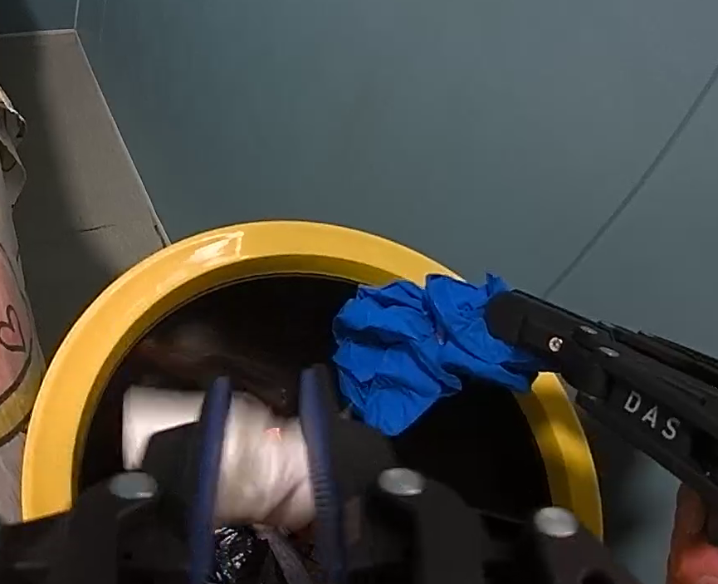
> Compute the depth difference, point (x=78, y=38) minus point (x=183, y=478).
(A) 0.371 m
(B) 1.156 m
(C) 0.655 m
B
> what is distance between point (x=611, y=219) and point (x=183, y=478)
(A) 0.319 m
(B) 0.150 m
A
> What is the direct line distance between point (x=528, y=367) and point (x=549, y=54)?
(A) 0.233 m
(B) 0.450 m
A
